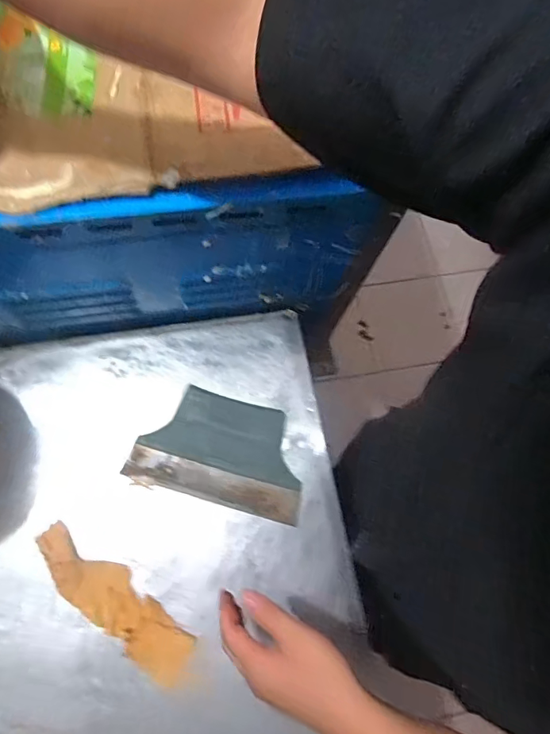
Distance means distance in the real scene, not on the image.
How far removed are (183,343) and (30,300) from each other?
0.620 ft

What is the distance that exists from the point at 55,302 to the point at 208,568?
0.343m

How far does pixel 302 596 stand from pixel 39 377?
0.404 metres

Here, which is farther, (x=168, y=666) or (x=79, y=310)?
(x=79, y=310)

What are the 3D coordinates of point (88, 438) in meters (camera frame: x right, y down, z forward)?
(-0.225, 0.085, 0.552)

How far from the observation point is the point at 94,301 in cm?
52.7

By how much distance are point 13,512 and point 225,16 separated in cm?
52.5

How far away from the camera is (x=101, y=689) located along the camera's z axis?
0.474 metres

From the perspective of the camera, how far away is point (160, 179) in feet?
1.278

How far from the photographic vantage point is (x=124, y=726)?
1.535 ft

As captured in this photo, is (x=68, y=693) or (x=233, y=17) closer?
(x=233, y=17)

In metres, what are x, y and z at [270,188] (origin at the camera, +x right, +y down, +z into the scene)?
(-0.005, -0.160, 0.407)

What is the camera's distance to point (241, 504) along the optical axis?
546 millimetres

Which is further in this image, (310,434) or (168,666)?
(310,434)

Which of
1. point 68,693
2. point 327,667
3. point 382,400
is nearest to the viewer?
point 327,667

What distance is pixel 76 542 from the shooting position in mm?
512

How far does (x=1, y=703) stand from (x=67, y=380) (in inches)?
13.19

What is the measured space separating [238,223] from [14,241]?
201 millimetres

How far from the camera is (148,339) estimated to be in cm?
60.0

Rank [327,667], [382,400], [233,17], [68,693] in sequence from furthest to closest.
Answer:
[382,400]
[68,693]
[327,667]
[233,17]

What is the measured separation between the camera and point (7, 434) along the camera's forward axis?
1.799ft

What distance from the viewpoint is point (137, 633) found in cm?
48.8

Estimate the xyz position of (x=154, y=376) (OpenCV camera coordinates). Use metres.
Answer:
(-0.154, 0.011, 0.584)
